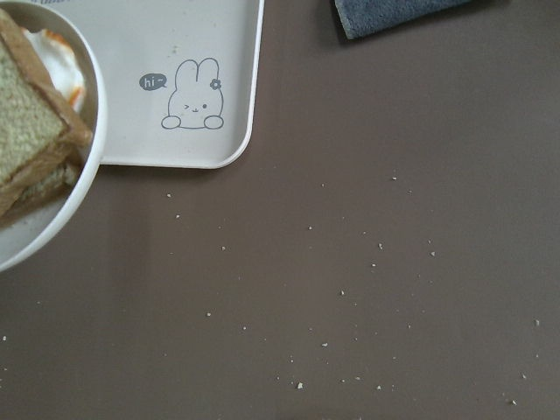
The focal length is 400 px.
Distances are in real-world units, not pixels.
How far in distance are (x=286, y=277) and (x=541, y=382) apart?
0.598 ft

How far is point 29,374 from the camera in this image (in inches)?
14.83

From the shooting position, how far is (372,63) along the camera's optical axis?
1.025 ft

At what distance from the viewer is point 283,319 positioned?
0.31m

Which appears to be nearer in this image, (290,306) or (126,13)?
(290,306)

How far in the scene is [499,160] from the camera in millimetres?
280

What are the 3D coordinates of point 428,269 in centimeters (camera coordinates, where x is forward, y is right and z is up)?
(28.6, 10.4, -4.3)

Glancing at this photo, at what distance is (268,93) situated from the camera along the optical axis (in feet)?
1.10

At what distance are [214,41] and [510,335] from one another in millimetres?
324

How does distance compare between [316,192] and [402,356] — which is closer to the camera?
[402,356]

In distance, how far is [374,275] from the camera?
296 mm

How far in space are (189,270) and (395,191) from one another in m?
0.18

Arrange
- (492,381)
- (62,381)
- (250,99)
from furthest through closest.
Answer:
(62,381)
(250,99)
(492,381)

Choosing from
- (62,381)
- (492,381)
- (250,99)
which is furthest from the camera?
(62,381)

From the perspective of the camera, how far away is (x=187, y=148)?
350mm

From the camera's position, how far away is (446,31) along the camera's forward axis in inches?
11.76

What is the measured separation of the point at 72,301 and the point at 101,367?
2.61 inches

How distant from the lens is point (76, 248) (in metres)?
0.38

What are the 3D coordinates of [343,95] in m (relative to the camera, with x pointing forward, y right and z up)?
(0.316, 0.049, 0.088)

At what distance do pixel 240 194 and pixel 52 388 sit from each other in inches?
9.85

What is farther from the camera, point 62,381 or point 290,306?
point 62,381

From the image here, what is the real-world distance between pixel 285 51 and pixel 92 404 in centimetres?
34.7

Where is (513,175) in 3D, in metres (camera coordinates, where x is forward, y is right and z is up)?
(0.276, 0.159, 0.023)
